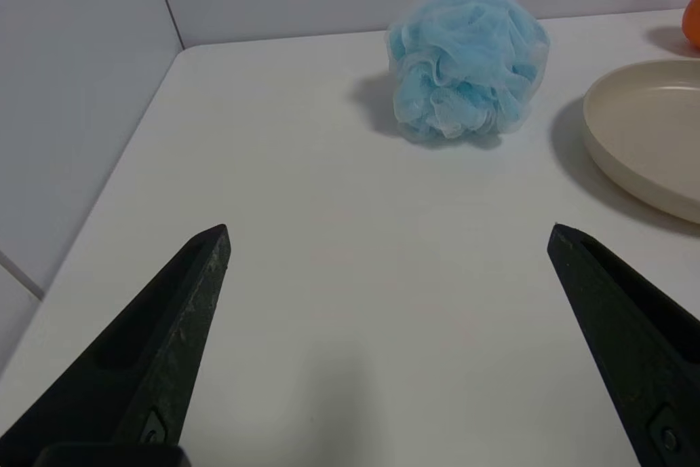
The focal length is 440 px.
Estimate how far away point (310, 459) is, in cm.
23.2
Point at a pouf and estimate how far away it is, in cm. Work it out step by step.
Location: (465, 70)
Edge pixels: (391, 73), (547, 61)
Span in the image = sqrt((547 - 391)^2 + (73 - 61)^2) = 156 px
True span: about 12.2 cm
Depth = focal length * true span / span in the image = 440 * 12.2 / 156 = 34.4 cm
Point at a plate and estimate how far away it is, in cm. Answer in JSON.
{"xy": [686, 136], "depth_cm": 36.0}
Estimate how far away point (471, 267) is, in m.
0.300
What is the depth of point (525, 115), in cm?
35.7
